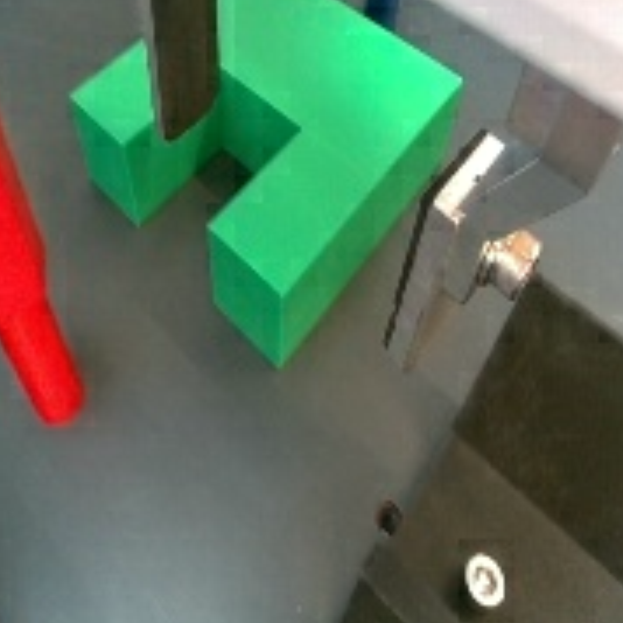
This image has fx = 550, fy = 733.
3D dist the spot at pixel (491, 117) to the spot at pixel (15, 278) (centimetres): 20
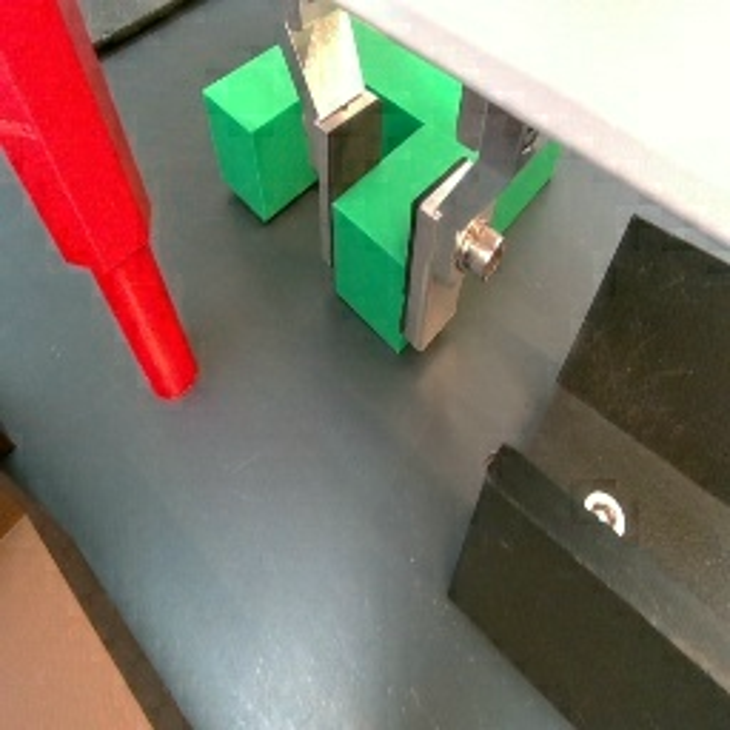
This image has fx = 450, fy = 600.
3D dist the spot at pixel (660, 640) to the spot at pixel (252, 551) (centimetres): 9
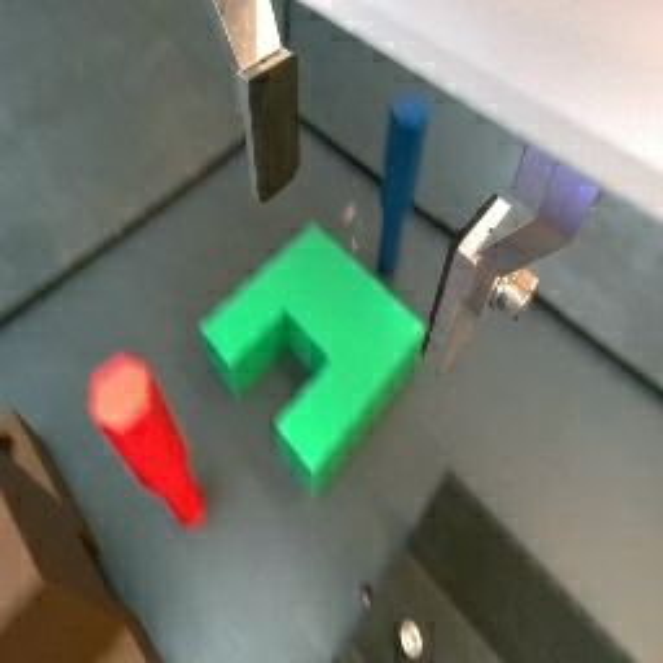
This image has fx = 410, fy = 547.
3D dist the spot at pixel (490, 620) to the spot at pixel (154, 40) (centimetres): 38
